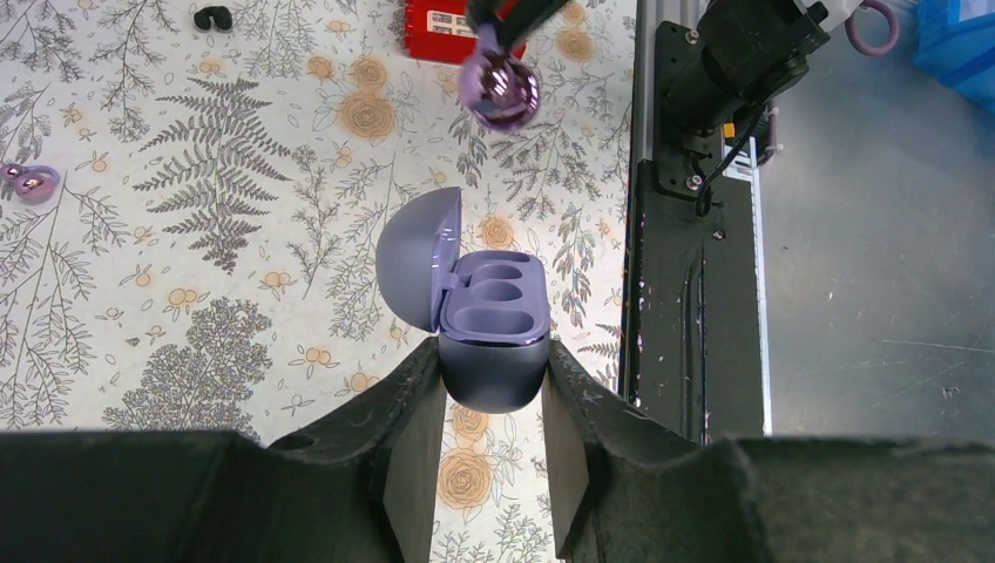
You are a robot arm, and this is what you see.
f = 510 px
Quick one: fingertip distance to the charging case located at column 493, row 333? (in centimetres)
2.8 cm
